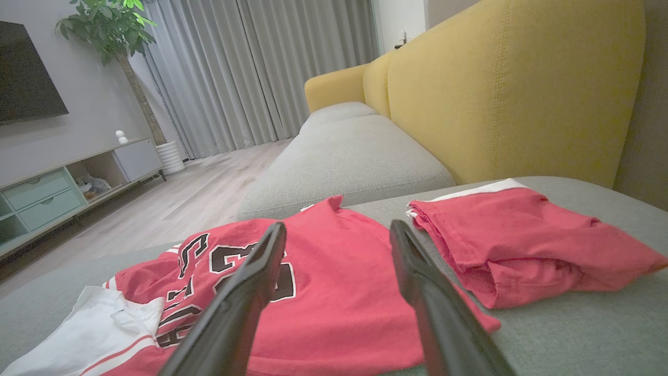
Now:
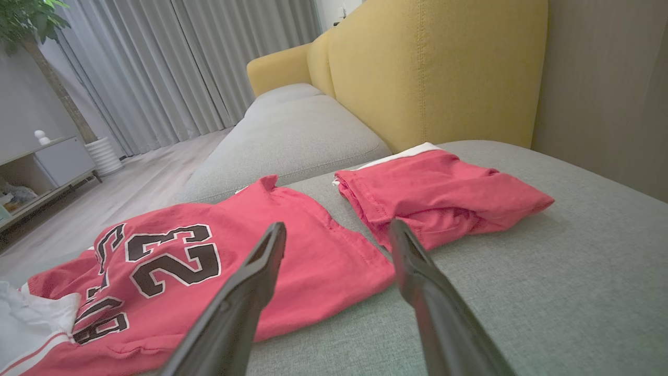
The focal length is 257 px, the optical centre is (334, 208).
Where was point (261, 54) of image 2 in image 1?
[318, 73]
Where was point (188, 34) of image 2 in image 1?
[254, 53]
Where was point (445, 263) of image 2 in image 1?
[544, 320]
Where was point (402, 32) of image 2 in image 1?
[479, 60]
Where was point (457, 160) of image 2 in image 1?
[546, 201]
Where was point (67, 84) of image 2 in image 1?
[147, 92]
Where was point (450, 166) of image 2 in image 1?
[539, 207]
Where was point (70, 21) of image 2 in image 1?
[155, 37]
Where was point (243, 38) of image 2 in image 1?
[304, 58]
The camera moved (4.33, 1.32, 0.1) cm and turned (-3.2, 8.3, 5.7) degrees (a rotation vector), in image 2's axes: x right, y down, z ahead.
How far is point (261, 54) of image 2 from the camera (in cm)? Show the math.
Match in image 1: (318, 73)
Lens distortion: small
With the camera's turn undone = (318, 73) rotated by (3.2, -8.3, -5.7) degrees = (264, 55)
Disparity in x = 264 - 261 = 3 px, too small to triangulate
Depth ≈ 314.4 cm
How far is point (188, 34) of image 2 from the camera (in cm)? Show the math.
Match in image 1: (254, 53)
Lens distortion: small
With the camera's turn undone = (254, 53) rotated by (3.2, -8.3, -5.7) degrees = (189, 33)
Disparity in x = 189 - 188 = 1 px, too small to triangulate
Depth ≈ 291.5 cm
